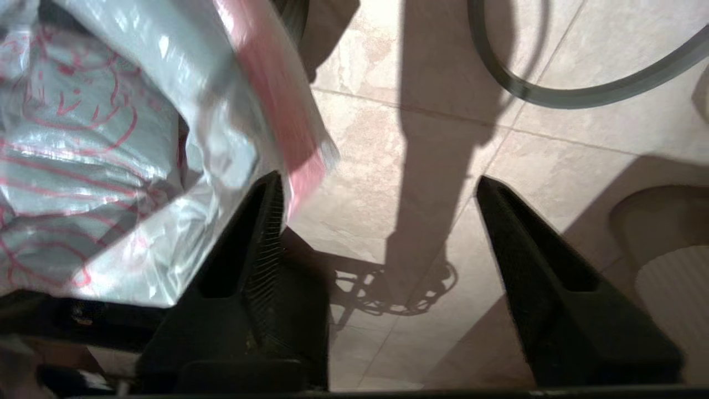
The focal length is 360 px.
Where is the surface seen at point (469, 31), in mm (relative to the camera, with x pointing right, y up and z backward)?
(114, 172, -362)

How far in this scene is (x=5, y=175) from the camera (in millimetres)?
231

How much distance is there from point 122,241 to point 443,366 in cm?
91.8

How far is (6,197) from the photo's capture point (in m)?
0.23

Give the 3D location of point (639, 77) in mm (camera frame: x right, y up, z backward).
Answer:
(304, 132, -382)

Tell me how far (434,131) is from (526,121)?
0.356 ft

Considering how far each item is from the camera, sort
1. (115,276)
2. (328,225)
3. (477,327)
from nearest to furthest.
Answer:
(115,276), (328,225), (477,327)

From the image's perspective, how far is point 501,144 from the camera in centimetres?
45.4

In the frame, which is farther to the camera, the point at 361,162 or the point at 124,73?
the point at 361,162

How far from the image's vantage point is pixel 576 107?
0.41 m

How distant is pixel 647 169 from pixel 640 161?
0.061 ft

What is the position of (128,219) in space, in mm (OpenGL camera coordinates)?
(-158, -13, -246)

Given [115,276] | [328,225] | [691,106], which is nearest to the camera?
[115,276]

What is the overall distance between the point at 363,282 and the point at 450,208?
25.0cm

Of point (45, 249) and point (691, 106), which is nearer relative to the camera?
point (45, 249)

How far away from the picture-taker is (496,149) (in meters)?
0.46

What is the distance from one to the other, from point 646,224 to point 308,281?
1.740 feet

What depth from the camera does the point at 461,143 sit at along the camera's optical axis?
45.7 centimetres

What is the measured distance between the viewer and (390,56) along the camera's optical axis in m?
0.39

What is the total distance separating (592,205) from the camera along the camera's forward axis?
512 millimetres

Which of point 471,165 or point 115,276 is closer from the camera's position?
point 115,276

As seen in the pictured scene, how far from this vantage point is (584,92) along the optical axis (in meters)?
0.40
